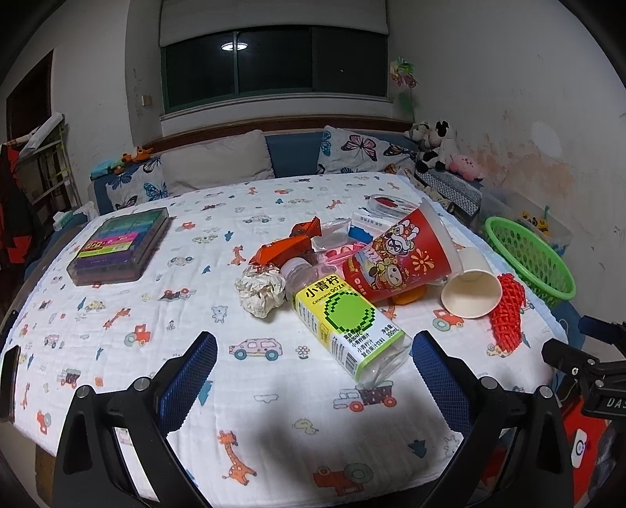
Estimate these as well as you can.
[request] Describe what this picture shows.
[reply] A gripper reaches toward a pile of packaging and other items on a surface covered with a white cloth printed with cars and giraffes, in a room with cushions and stuffed toys.
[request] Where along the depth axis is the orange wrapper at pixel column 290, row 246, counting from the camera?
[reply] ~26.7 centimetres
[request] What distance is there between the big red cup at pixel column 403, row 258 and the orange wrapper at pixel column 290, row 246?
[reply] ~12.3 centimetres
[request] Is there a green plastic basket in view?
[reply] Yes, there is.
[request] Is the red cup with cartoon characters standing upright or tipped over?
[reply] The red cup is tipped over on its side.
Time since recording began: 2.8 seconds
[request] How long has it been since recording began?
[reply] 2.8 seconds
